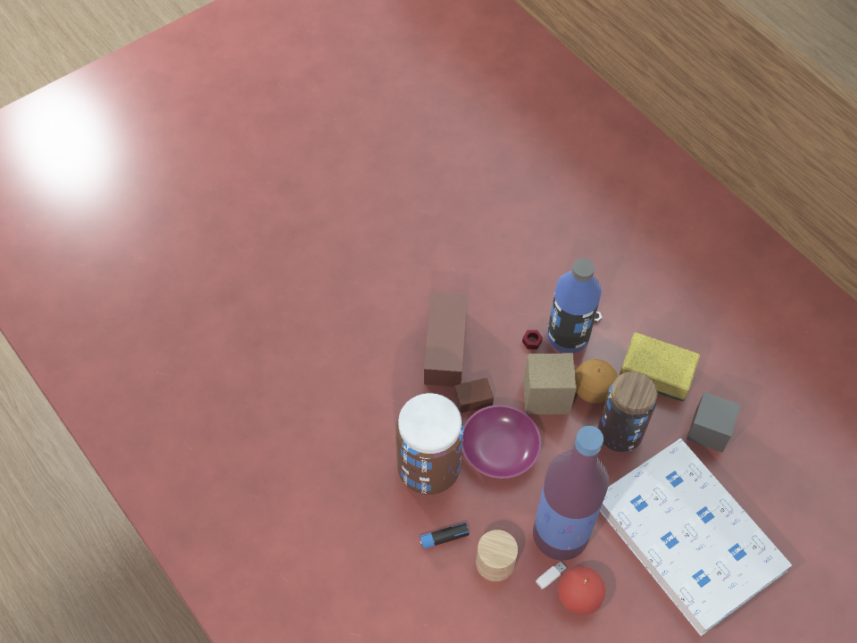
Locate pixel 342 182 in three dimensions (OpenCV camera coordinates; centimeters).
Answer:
(-14.0, -22.5, 184.8)

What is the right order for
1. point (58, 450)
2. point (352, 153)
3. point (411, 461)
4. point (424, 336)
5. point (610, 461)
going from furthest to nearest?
1. point (58, 450)
2. point (352, 153)
3. point (424, 336)
4. point (610, 461)
5. point (411, 461)

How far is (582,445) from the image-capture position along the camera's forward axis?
1.28 meters

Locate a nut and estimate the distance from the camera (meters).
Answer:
(532, 335), 1.696 meters

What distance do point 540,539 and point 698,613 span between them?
0.723 ft

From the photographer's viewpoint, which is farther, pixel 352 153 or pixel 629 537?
pixel 352 153

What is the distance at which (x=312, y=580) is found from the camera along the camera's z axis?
150.5 cm

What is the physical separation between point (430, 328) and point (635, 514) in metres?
0.39

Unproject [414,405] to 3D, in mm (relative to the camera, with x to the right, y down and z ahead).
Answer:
(-18, 109, 1476)

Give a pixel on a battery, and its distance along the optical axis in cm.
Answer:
(444, 535), 152.0 cm

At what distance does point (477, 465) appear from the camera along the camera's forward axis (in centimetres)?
157.6

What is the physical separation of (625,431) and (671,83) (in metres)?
0.61

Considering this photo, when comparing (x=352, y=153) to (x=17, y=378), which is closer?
(x=352, y=153)

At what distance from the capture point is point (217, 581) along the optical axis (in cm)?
150.2

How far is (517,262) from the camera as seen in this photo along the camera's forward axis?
177.0 centimetres

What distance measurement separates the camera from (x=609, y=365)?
1.62 metres

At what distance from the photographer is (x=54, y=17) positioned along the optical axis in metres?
3.01

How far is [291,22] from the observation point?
203.2 centimetres

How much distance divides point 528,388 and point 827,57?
182.7cm
